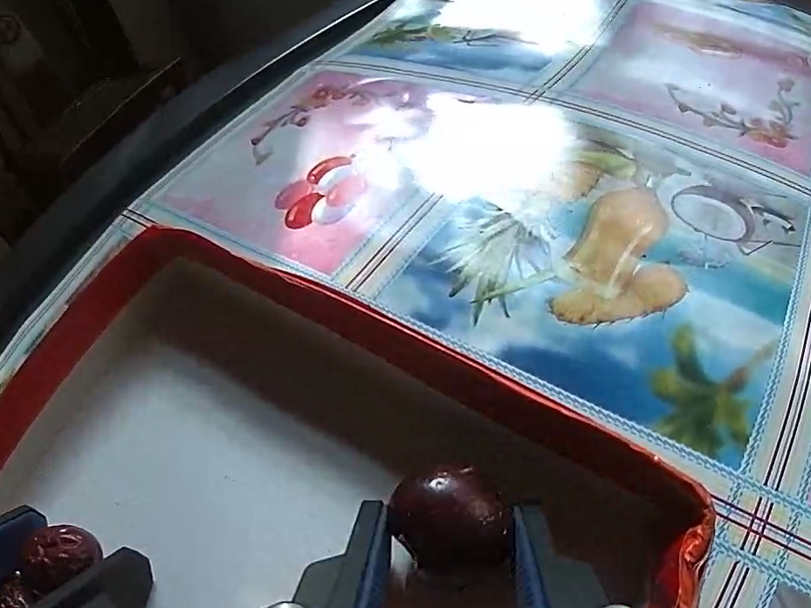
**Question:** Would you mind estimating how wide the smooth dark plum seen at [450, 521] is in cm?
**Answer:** 2.7

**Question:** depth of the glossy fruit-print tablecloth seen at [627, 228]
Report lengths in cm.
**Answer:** 17.7

